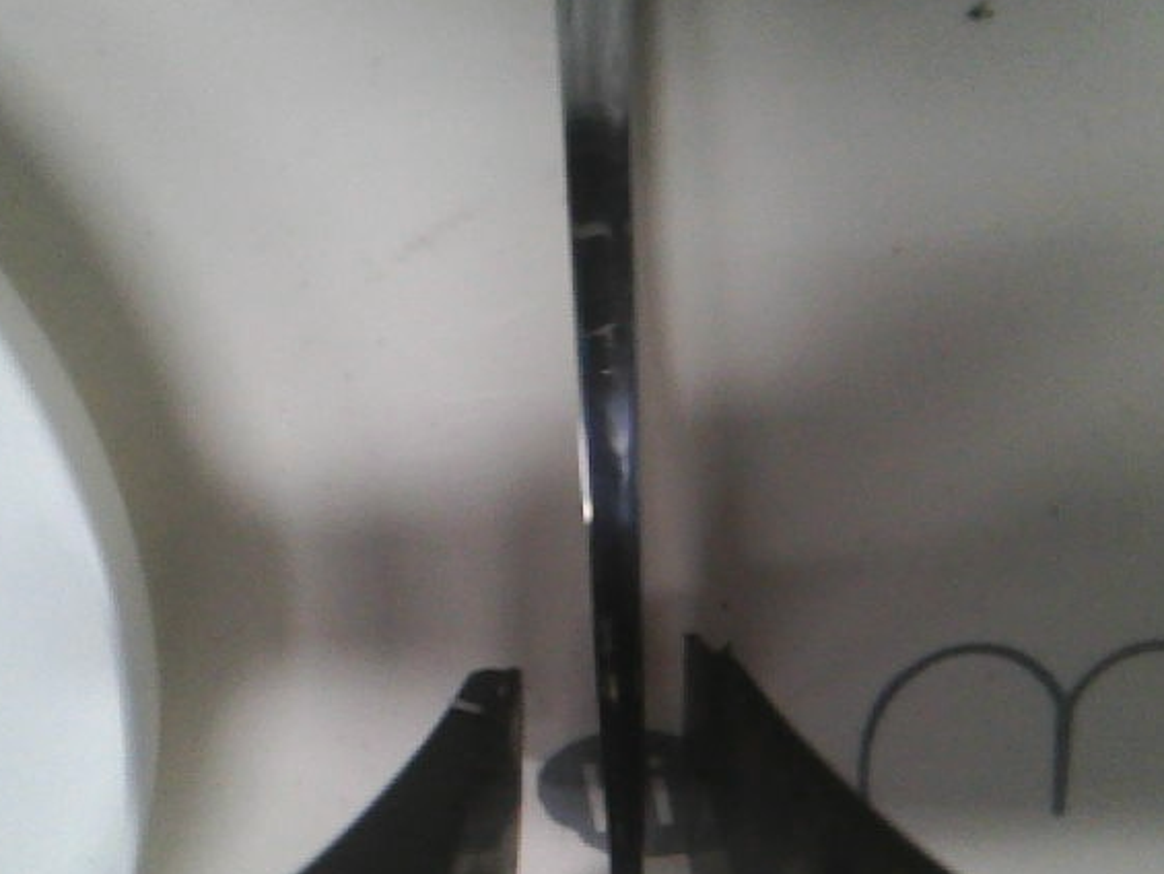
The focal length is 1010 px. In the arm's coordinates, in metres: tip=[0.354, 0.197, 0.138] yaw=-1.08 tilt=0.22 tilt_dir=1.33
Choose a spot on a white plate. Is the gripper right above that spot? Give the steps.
White plate: at (44, 642)
Where the gripper would land: (634, 682)
Gap right in the picture ≈ -0.075 m
Gap up in the picture ≈ 0.007 m
Picture right, in the arm's axes = (cos(yaw), sin(yaw)) = (cos(-1.08), sin(-1.08)) = (0.471, -0.882)
Picture up, in the arm's axes = (-sin(yaw), cos(yaw)) = (0.882, 0.471)
Move = gap right * picture right + gap up * picture up = -0.075 * (0.471, -0.882) + 0.007 * (0.882, 0.471) = (-0.029, 0.069) m
Goal = tip + move = (0.354, 0.197) + (-0.029, 0.069) = (0.325, 0.266) m
Distance to move = sqrt((-0.029)^2 + 0.069^2) = 0.075 m
Lined up (within 0.02 m)? 0.075 >= 0.02, so no
